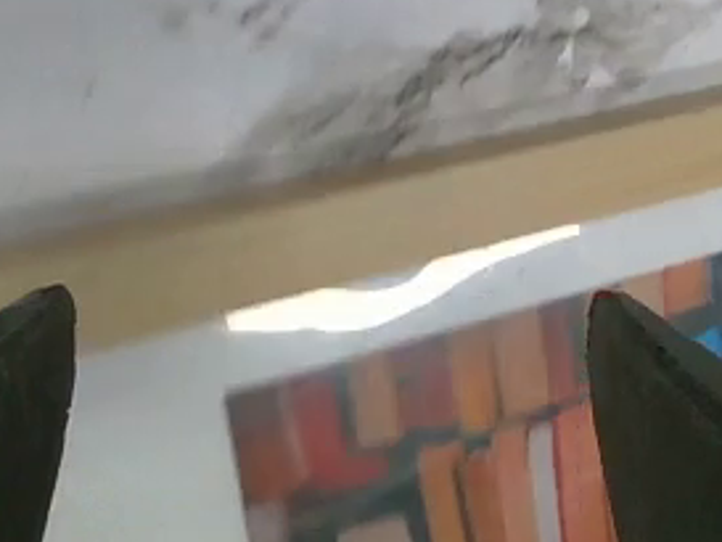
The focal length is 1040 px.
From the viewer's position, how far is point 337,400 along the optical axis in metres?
0.252

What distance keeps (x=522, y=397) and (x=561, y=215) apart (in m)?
0.050

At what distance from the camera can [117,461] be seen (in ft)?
0.778

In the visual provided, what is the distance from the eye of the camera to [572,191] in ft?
0.834

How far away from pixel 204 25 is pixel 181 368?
7.7 centimetres

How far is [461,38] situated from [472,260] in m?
0.054

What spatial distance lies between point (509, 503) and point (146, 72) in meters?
0.150

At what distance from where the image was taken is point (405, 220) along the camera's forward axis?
24.1 cm

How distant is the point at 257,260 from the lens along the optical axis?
0.759 feet

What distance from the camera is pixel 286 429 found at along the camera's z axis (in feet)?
0.820

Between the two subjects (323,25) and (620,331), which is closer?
(620,331)

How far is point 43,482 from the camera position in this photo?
13.6 centimetres

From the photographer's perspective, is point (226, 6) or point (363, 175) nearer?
point (226, 6)

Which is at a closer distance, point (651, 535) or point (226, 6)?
point (651, 535)

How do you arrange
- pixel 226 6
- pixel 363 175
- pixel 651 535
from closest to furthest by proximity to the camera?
pixel 651 535 < pixel 226 6 < pixel 363 175

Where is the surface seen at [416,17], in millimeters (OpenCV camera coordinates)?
(12, -57, 227)

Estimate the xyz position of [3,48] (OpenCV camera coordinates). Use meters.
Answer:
(-0.069, -0.043, 0.199)

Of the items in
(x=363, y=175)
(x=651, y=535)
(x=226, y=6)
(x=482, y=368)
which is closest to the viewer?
(x=651, y=535)

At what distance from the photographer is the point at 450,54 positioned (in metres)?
0.233

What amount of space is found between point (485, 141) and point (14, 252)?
0.108 meters

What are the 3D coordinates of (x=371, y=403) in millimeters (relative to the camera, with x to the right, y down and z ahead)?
(3, 32, 256)

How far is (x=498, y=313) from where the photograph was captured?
0.260m

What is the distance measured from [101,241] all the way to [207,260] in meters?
0.023
